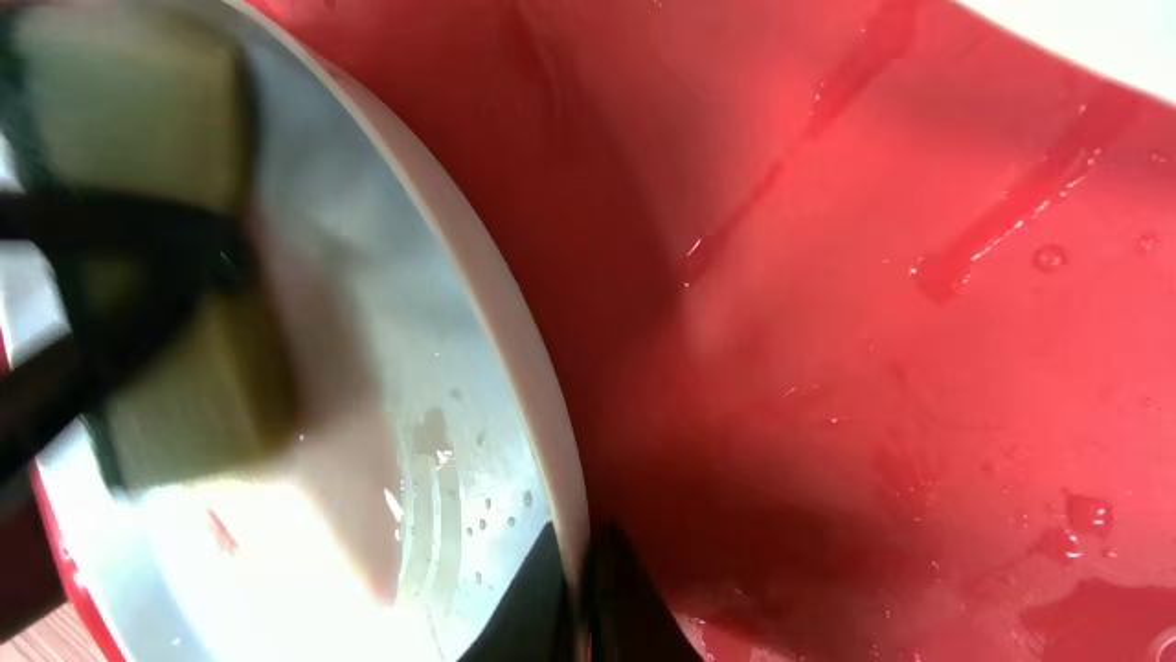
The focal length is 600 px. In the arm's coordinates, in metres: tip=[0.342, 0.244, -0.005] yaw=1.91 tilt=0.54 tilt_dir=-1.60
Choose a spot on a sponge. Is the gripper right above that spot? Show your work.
Sponge: pixel (236, 383)
Spot straight below the gripper: (581, 548)
Error right in the picture ≈ -0.070 m
Error up in the picture ≈ 0.018 m
Picture right, in the arm's axes = (cos(yaw), sin(yaw)) = (cos(1.91), sin(1.91)) = (-0.333, 0.943)
Picture up, in the arm's axes = (-sin(yaw), cos(yaw)) = (-0.943, -0.333)
Move = error right * picture right + error up * picture up = -0.070 * (-0.333, 0.943) + 0.018 * (-0.943, -0.333) = (0.006, -0.072) m
Target = tip + move = (0.342, 0.244) + (0.006, -0.072) = (0.348, 0.172) m
Length of the move = sqrt(0.006^2 + (-0.072)^2) = 0.072 m
Lined up (within 0.02 m)? 0.072 >= 0.02, so no
